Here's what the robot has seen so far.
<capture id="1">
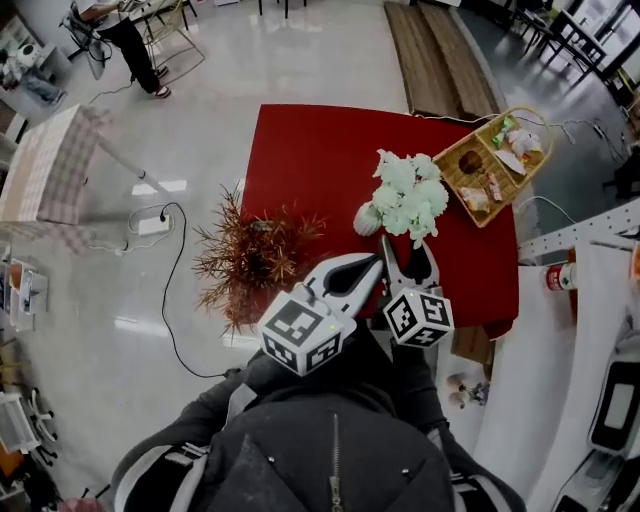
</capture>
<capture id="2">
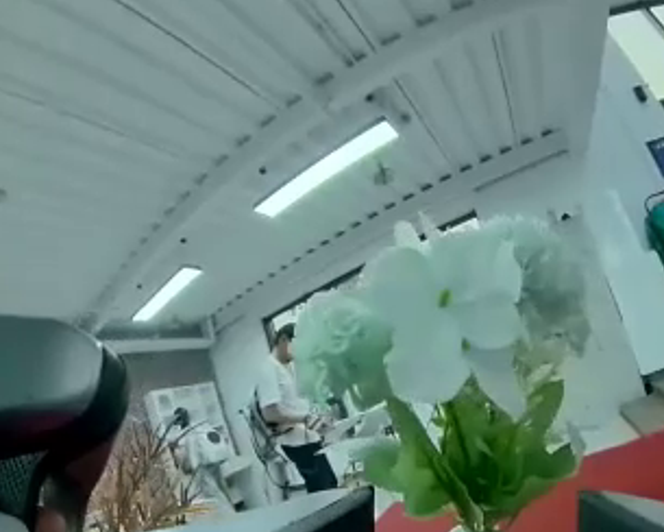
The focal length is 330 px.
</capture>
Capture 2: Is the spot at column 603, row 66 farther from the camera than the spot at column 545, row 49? yes
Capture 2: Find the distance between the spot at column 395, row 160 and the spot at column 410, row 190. 0.60 m
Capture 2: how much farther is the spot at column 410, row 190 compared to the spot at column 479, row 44 1.62 m
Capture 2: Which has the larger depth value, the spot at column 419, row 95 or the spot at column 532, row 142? the spot at column 532, row 142
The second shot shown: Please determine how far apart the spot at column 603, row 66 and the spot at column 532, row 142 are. 1.38 m
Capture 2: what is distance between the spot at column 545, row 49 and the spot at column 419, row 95 1.00 m
